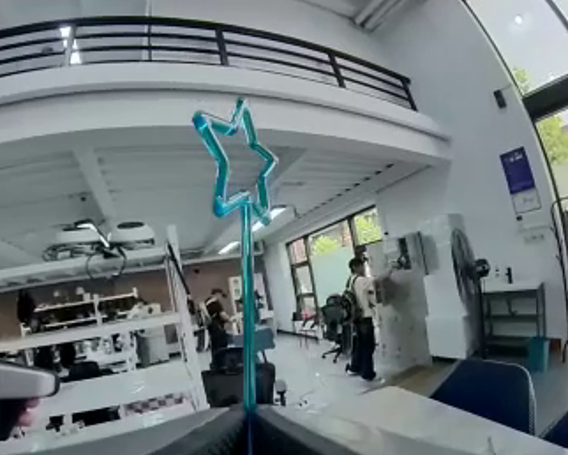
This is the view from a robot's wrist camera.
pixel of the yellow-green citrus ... can't see any yellow-green citrus
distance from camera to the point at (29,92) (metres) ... 1.3
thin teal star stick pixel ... (249,163)
